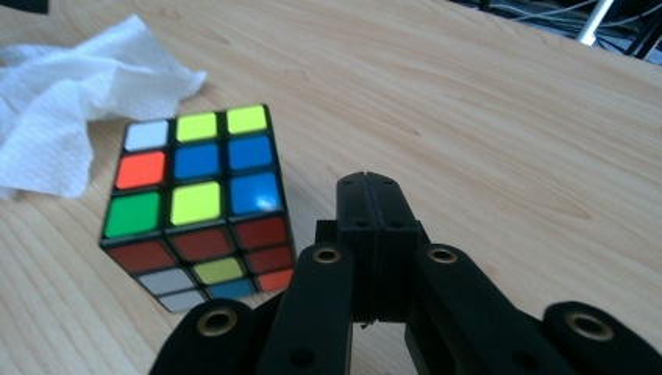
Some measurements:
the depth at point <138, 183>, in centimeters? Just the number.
10.7

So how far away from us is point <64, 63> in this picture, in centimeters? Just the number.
18.8

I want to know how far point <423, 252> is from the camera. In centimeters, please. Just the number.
7.5

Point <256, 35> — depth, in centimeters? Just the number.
29.0

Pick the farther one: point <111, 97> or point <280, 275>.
point <111, 97>

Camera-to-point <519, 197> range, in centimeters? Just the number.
18.0

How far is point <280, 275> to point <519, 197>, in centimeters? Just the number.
13.4

